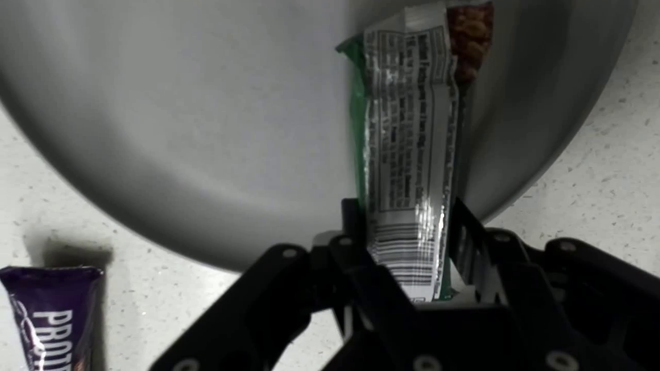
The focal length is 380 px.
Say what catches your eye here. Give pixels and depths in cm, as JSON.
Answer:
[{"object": "plate", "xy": [216, 113], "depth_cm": 17.8}]

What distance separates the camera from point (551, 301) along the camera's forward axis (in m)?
0.086

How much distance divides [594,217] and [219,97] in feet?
0.678

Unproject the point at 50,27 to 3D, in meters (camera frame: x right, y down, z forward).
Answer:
(-0.119, -0.065, 0.159)

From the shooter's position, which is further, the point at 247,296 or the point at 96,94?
the point at 96,94

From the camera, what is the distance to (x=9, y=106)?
0.525 ft

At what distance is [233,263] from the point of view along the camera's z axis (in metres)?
0.196

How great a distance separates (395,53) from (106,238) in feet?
0.590

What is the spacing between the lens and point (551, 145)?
0.572 feet

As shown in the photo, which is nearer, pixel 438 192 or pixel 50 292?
pixel 438 192

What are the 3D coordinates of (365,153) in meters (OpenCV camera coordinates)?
(0.012, -0.010, 0.141)

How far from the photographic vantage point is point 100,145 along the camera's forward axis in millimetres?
177

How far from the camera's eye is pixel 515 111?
176 mm

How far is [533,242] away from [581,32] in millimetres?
111

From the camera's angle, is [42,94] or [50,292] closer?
[42,94]

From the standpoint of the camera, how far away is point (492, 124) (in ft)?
0.591

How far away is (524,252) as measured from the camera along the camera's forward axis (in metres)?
0.117

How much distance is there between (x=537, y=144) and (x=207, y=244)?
17.0cm
